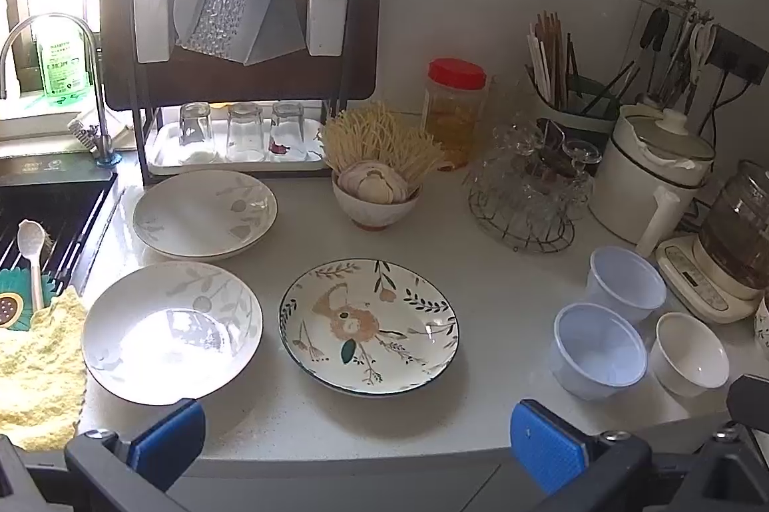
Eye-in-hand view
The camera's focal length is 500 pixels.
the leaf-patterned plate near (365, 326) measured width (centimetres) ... 18
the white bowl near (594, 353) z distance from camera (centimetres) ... 54
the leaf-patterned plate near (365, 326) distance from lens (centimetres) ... 53
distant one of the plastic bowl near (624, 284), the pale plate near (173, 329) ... plastic bowl
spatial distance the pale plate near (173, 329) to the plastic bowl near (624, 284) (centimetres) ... 57
